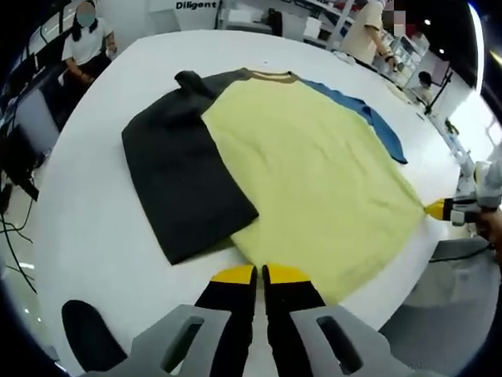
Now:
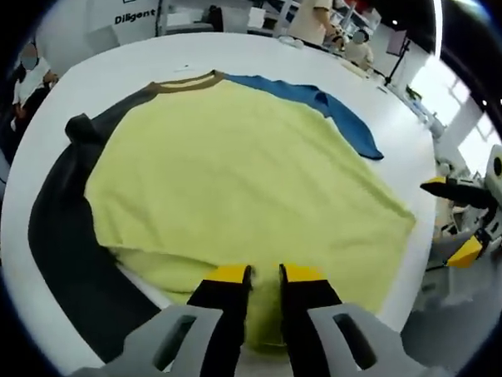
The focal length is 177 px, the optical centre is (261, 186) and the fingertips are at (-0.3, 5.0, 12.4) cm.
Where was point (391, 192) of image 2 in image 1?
[410, 187]
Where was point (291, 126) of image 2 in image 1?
[344, 126]
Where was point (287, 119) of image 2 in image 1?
[341, 120]
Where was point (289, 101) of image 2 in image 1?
[344, 107]
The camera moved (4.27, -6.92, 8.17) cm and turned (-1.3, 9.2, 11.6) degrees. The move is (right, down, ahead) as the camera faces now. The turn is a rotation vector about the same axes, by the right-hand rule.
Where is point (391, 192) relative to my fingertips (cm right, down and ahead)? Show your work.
Same point in image 1: (410, 187)
Lens distortion: too large to triangulate
Depth ≈ 22.6 cm
Right of the camera ≈ 20.6 cm
Down from the camera ≈ 1.0 cm
Offset = (right, down, depth) - fingertips = (20.6, 1.0, 22.6) - (-0.3, 5.0, 12.4) = (20.9, -4.0, 10.2) cm
Would the fingertips close on that exact spot? no
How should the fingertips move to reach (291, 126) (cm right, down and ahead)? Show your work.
Same point in image 1: (344, 126)
Lens distortion: too large to triangulate
Depth ≈ 24.1 cm
Right of the camera ≈ 4.3 cm
Down from the camera ≈ -8.7 cm
Offset = (right, down, depth) - fingertips = (4.3, -8.7, 24.1) - (-0.3, 5.0, 12.4) = (4.6, -13.7, 11.7) cm
Would the fingertips close on that exact spot? no
